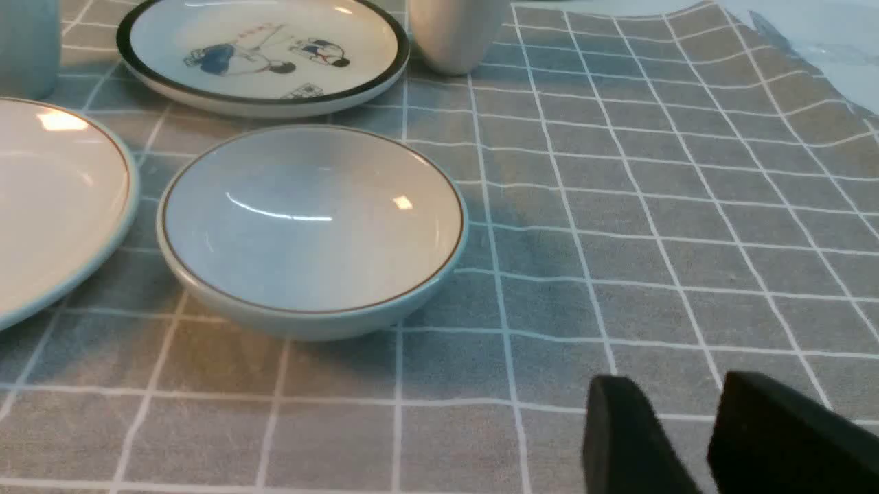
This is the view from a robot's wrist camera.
**Give me the signed offset of the cup from the camera along each of the axes x right, y down, z forward, in inches.**
-9.7, -4.9, 14.2

